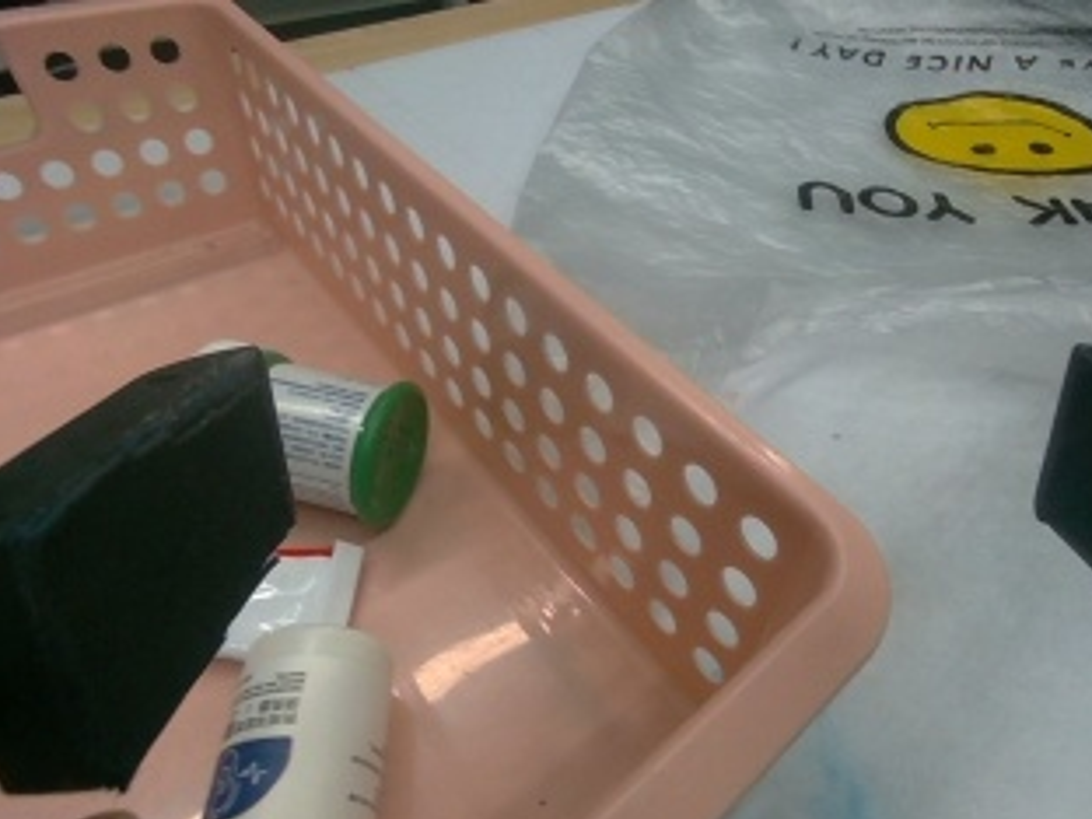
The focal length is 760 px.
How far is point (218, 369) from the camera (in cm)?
7.3
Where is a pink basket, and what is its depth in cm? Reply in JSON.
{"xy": [624, 593], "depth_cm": 18.6}
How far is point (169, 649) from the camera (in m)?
0.063
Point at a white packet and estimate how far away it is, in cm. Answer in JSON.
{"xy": [302, 593], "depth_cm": 18.6}
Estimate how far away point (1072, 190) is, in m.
0.366
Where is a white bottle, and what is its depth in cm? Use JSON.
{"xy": [299, 768], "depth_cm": 13.8}
